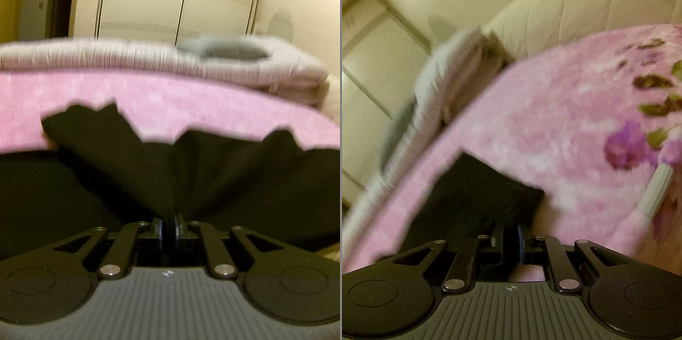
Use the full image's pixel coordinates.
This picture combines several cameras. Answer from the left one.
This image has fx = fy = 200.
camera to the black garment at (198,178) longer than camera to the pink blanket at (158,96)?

no

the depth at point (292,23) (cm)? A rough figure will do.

127 cm

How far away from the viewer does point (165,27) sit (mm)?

1725 mm

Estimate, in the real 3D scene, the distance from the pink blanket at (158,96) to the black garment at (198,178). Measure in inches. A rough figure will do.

14 in

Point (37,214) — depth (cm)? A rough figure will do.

15 cm

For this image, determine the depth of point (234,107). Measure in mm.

556 mm

